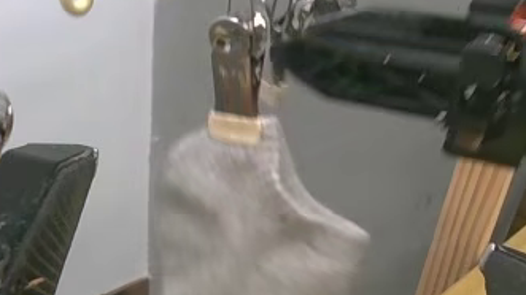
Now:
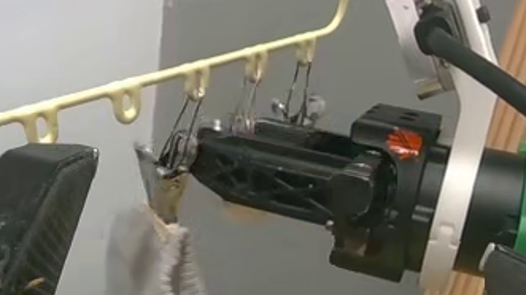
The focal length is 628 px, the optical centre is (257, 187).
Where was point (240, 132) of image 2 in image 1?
moved
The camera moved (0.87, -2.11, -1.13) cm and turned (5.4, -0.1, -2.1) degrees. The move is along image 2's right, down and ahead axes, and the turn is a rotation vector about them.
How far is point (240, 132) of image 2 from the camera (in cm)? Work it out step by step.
Same point in image 1: it moved, so can't triangulate
Depth ~ 22.9 cm
